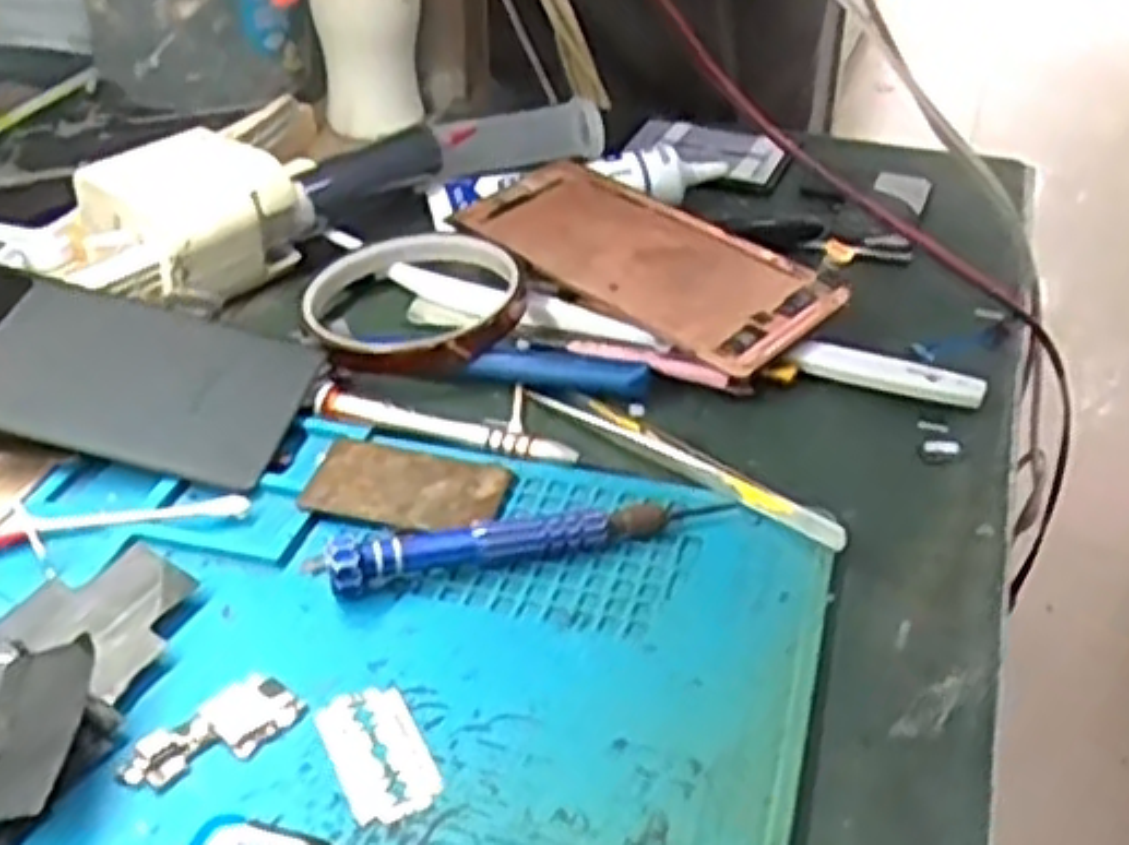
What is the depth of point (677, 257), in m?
0.495
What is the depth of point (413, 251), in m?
0.460
